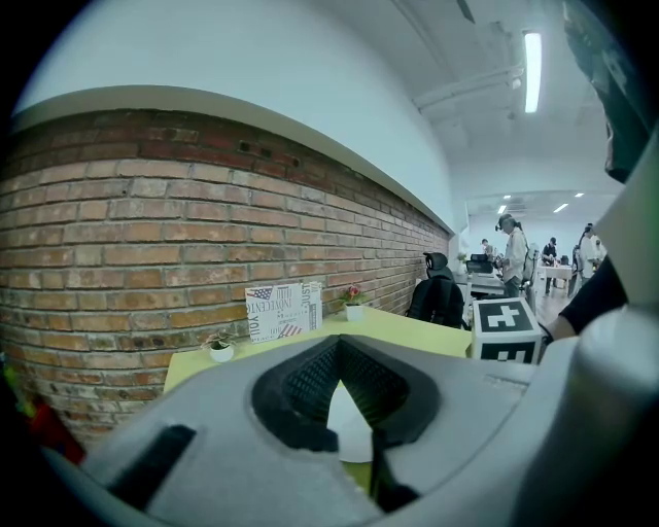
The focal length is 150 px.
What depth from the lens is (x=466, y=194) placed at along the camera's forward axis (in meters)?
2.09

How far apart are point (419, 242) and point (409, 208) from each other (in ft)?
1.23

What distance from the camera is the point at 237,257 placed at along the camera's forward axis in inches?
16.43

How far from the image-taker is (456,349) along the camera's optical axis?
1.142 feet

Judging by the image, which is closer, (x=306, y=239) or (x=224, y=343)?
(x=224, y=343)

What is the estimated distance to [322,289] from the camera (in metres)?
0.63

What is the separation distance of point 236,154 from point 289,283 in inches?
18.33

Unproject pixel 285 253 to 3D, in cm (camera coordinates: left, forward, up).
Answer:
(16.4, 52.2, 2.8)

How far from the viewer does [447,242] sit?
2397 millimetres

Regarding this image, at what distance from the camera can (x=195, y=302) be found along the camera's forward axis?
1.108 feet

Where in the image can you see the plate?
[350, 426]

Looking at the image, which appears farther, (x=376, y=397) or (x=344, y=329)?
(x=344, y=329)

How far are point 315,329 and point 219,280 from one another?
0.36m

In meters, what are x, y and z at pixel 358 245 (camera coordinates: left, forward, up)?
(-0.129, 0.775, 0.083)

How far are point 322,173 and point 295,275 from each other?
440mm

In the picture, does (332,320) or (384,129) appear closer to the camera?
(332,320)

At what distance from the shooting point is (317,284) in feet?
1.78

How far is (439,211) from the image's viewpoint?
1422mm
